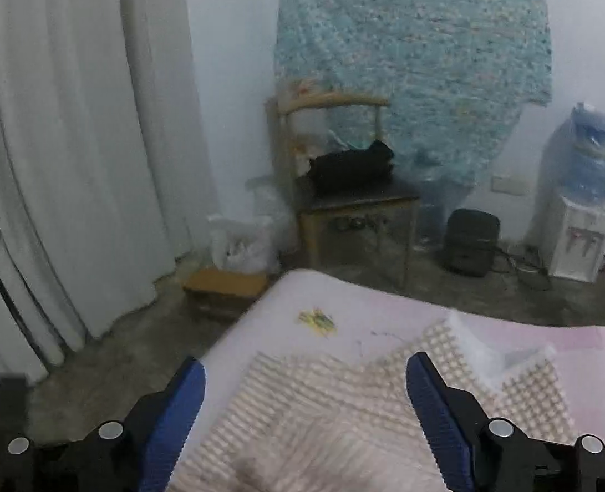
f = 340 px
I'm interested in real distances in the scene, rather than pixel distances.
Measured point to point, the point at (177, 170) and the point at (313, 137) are 0.6 meters apart.
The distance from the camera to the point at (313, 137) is 1.4 meters.
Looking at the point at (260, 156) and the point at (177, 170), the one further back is the point at (260, 156).
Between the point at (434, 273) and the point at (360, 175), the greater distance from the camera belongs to the point at (434, 273).
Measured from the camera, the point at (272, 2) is 1.3 meters away.
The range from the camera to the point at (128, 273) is 1.2 meters.
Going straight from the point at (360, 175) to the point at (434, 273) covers 0.5 meters.
